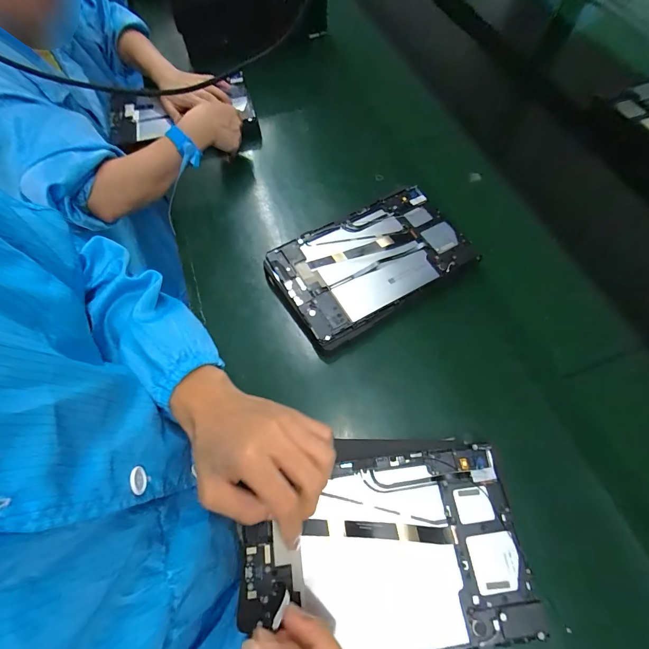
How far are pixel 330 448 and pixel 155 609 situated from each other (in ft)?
0.543

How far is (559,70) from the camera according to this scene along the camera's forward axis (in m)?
0.889

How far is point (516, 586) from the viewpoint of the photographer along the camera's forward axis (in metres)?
0.287

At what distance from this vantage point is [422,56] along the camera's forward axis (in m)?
0.878

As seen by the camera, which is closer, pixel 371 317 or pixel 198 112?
pixel 371 317

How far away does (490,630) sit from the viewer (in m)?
0.273

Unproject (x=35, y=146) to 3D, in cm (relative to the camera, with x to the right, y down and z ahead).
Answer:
(-33.9, -20.9, 39.9)

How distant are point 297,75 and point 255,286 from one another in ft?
2.282

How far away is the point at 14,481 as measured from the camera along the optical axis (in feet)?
0.560

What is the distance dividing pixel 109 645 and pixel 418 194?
1.779ft

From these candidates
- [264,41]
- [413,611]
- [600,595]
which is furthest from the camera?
[264,41]

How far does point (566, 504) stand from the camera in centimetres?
35.0

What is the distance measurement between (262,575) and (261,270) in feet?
1.094

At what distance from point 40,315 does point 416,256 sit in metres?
0.383

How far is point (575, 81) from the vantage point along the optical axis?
2.847ft

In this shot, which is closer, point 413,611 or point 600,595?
point 413,611

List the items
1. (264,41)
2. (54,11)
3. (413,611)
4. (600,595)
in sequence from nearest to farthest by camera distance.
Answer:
(413,611) < (600,595) < (54,11) < (264,41)

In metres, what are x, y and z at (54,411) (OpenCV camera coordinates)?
(-0.157, 0.050, 0.197)

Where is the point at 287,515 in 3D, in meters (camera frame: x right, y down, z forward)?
(-0.027, 0.137, 0.245)

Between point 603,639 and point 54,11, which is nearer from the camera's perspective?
point 603,639

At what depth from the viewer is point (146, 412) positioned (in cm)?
29.2

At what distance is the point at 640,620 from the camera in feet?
0.979

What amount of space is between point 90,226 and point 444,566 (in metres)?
0.558
